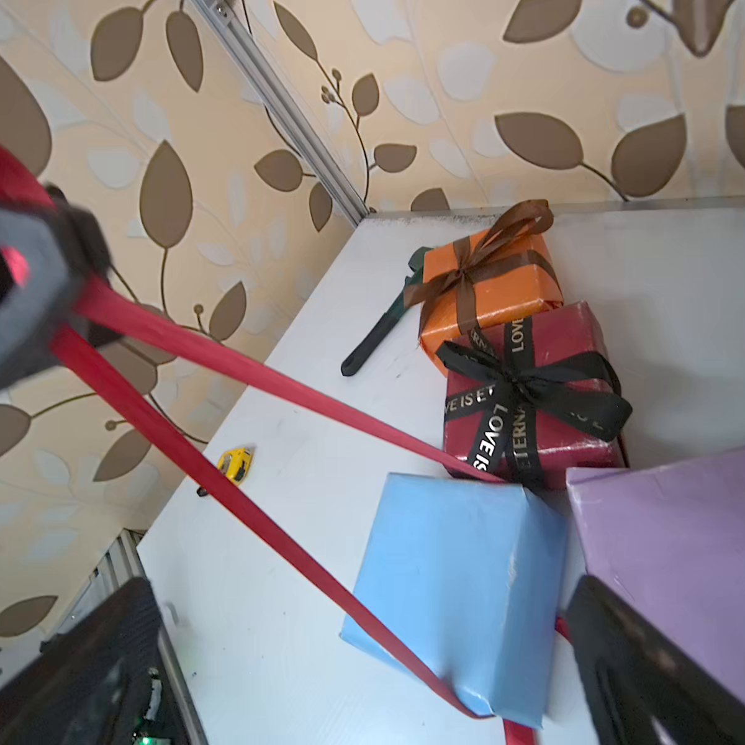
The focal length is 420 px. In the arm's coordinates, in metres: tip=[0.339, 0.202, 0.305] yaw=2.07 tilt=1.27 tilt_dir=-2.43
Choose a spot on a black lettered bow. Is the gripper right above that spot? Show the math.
Black lettered bow: pixel (523, 387)
Going straight down, the gripper lands at: (609, 720)
Offset right in the picture: about 0.023 m (as if seen from straight overhead; perspective puts the point's pixel left of the landing spot)
Offset up in the picture: about 0.197 m
Picture right, in the arm's axes = (cos(yaw), sin(yaw)) = (cos(2.07), sin(2.07)) = (-0.479, 0.878)
Picture up, in the arm's axes = (-sin(yaw), cos(yaw)) = (-0.878, -0.479)
Move = offset right * picture right + offset up * picture up = 0.023 * (-0.479, 0.878) + 0.197 * (-0.878, -0.479) = (-0.184, -0.074) m
New position = tip + move = (0.339, 0.202) + (-0.184, -0.074) = (0.155, 0.128) m
Length of the move = sqrt((-0.184)^2 + (-0.074)^2) = 0.198 m
Lined up (within 0.02 m)? 0.198 >= 0.02, so no
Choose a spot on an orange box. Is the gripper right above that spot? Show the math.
Orange box: pixel (505, 297)
Going straight down, the gripper lands at: (609, 720)
Offset right in the picture: about 0.032 m (as if seen from straight overhead; perspective puts the point's pixel left of the landing spot)
Offset up in the picture: about 0.306 m
Picture right, in the arm's axes = (cos(yaw), sin(yaw)) = (cos(2.07), sin(2.07)) = (-0.479, 0.878)
Picture up, in the arm's axes = (-sin(yaw), cos(yaw)) = (-0.878, -0.479)
Move = offset right * picture right + offset up * picture up = 0.032 * (-0.479, 0.878) + 0.306 * (-0.878, -0.479) = (-0.284, -0.118) m
New position = tip + move = (0.339, 0.202) + (-0.284, -0.118) = (0.055, 0.084) m
Length of the move = sqrt((-0.284)^2 + (-0.118)^2) = 0.308 m
Lined up (within 0.02 m)? 0.308 >= 0.02, so no
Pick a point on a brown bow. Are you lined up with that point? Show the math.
Brown bow: pixel (478, 258)
Going straight down, the gripper lands at: (609, 720)
Offset right in the picture: about 0.020 m (as if seen from straight overhead; perspective puts the point's pixel left of the landing spot)
Offset up in the picture: about 0.368 m
Picture right, in the arm's axes = (cos(yaw), sin(yaw)) = (cos(2.07), sin(2.07)) = (-0.479, 0.878)
Picture up, in the arm's axes = (-sin(yaw), cos(yaw)) = (-0.878, -0.479)
Move = offset right * picture right + offset up * picture up = 0.020 * (-0.479, 0.878) + 0.368 * (-0.878, -0.479) = (-0.333, -0.159) m
New position = tip + move = (0.339, 0.202) + (-0.333, -0.159) = (0.006, 0.043) m
Length of the move = sqrt((-0.333)^2 + (-0.159)^2) = 0.369 m
Lined up (within 0.02 m)? 0.369 >= 0.02, so no
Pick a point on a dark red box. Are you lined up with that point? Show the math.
Dark red box: pixel (562, 342)
Going straight down, the gripper lands at: (609, 720)
Offset right in the picture: about 0.063 m (as if seen from straight overhead; perspective puts the point's pixel left of the landing spot)
Offset up in the picture: about 0.230 m
Picture right, in the arm's axes = (cos(yaw), sin(yaw)) = (cos(2.07), sin(2.07)) = (-0.479, 0.878)
Picture up, in the arm's axes = (-sin(yaw), cos(yaw)) = (-0.878, -0.479)
Move = offset right * picture right + offset up * picture up = 0.063 * (-0.479, 0.878) + 0.230 * (-0.878, -0.479) = (-0.232, -0.055) m
New position = tip + move = (0.339, 0.202) + (-0.232, -0.055) = (0.107, 0.147) m
Length of the move = sqrt((-0.232)^2 + (-0.055)^2) = 0.238 m
Lined up (within 0.02 m)? 0.238 >= 0.02, so no
